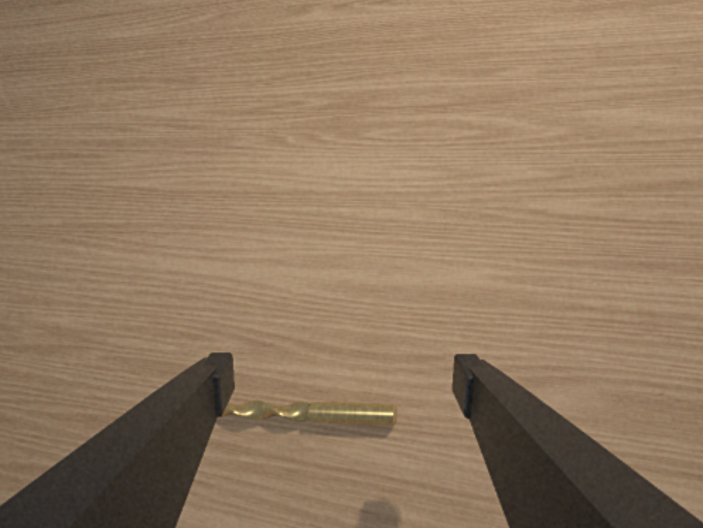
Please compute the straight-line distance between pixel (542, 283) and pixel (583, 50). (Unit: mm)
Approximately 147 millimetres

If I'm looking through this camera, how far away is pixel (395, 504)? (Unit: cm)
Approximately 16.1 centimetres

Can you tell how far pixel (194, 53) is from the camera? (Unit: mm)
Approximately 310 millimetres

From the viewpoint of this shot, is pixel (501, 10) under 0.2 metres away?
Nope

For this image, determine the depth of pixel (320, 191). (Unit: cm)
Approximately 23.2 centimetres

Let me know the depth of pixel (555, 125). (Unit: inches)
Approximately 8.7 inches

